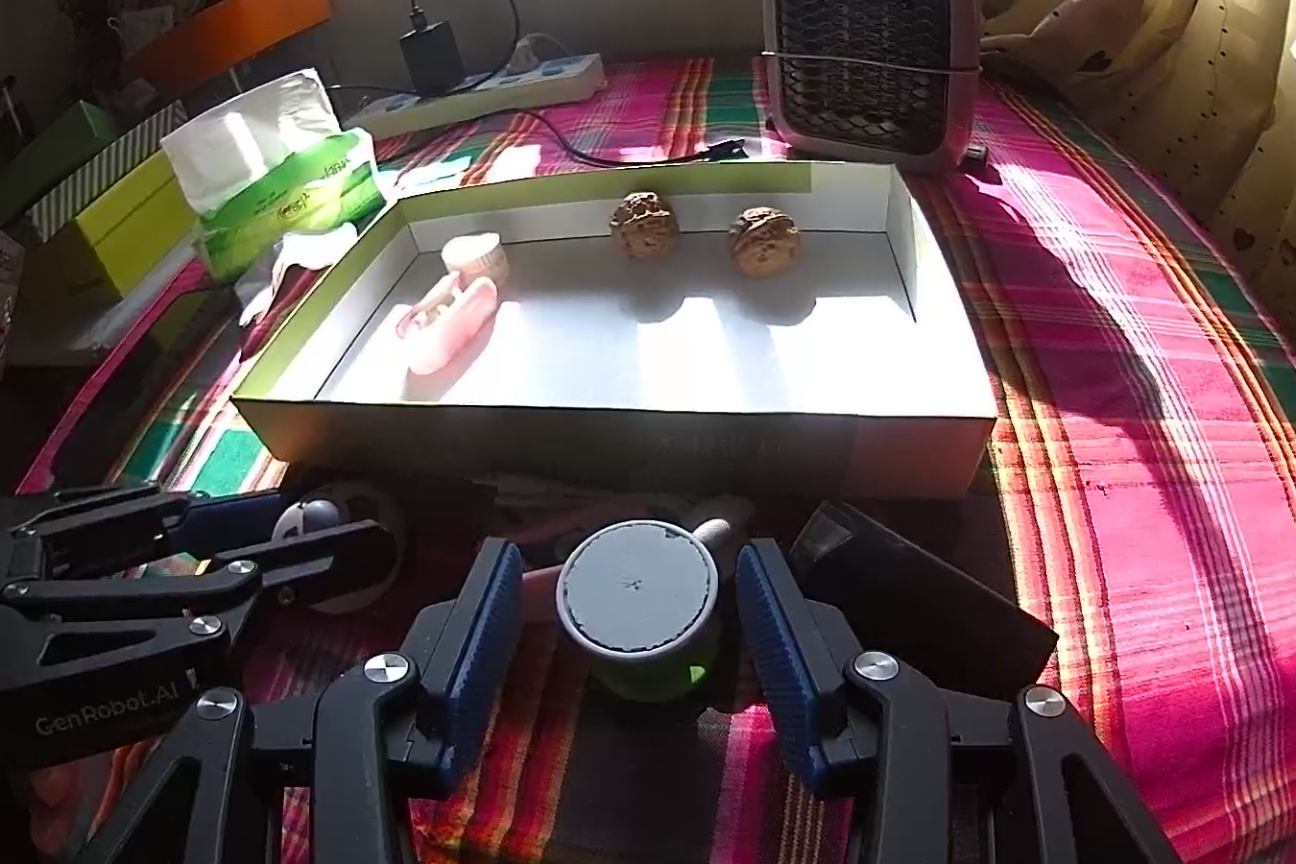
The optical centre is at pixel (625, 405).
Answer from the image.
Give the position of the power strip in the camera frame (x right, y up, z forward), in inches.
-4.4, 10.8, 17.8

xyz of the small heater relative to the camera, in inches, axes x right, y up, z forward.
4.9, 7.1, 9.5

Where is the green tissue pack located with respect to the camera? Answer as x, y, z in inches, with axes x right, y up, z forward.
-9.6, 6.6, 13.2

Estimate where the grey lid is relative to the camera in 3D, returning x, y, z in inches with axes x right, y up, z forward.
0.1, -1.6, 4.6

